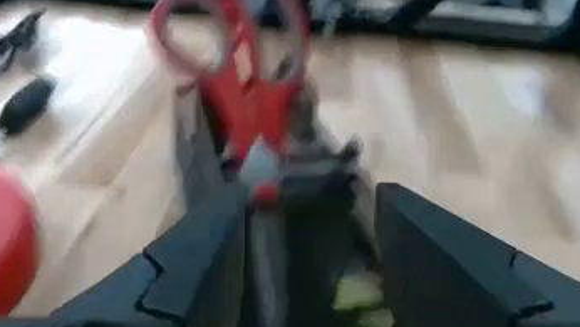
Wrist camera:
Judge whether the organizer @ 280,228 lies more than 0.12 metres away from the camera. -> Yes
nearer the camera? the spot at pixel 294,289 or the spot at pixel 414,12 -> The spot at pixel 294,289
Given 0.3 metres, is the spot at pixel 61,116 nearer the camera than that? -> No
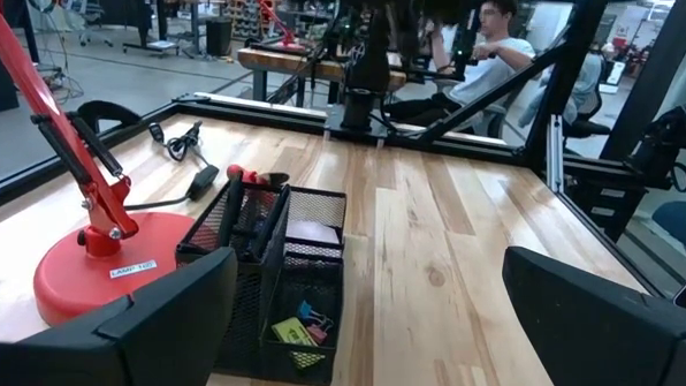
Judge whether the spot at pixel 244,203 lies more than 0.1 metres away from the camera. -> Yes
nearer the camera? the spot at pixel 219,33 or the spot at pixel 428,232 -> The spot at pixel 428,232
Given 1.2 metres, is the spot at pixel 586,181 nearer the camera than that? -> Yes
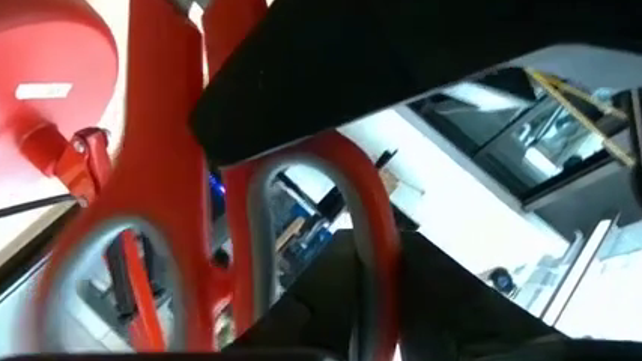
Judge whether the spot at pixel 12,8 lies more than 0.1 metres away from the camera. -> Yes
nearer the camera? the spot at pixel 584,263 or the spot at pixel 493,244 -> The spot at pixel 584,263
Given 2 metres, is the spot at pixel 641,312 nearer the camera than that? -> No
